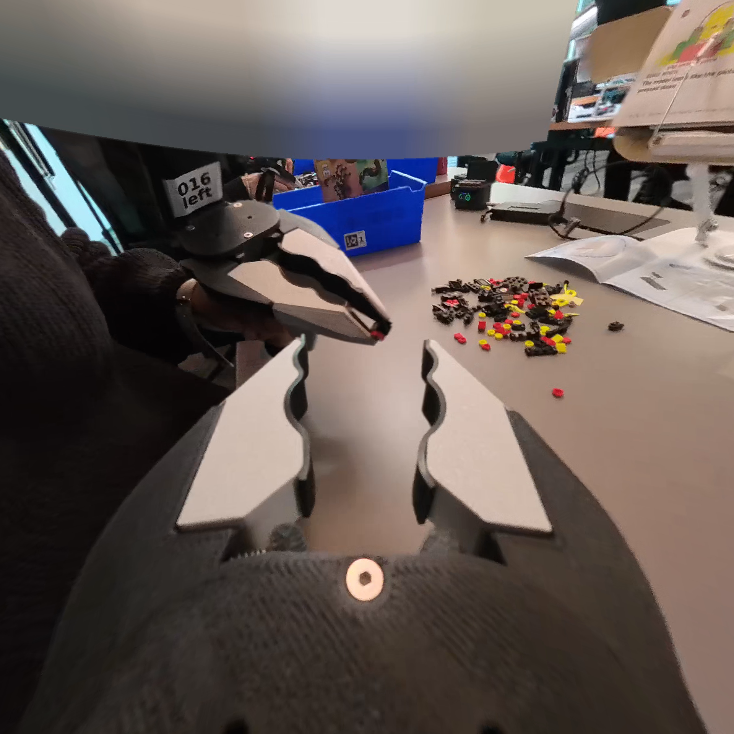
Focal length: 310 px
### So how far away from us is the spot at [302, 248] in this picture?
Estimated at 20.8 cm.

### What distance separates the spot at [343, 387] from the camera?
Maybe 31.4 cm.

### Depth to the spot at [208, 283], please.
The depth is 18.9 cm.

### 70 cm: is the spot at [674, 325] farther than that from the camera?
No

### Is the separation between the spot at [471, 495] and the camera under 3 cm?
No

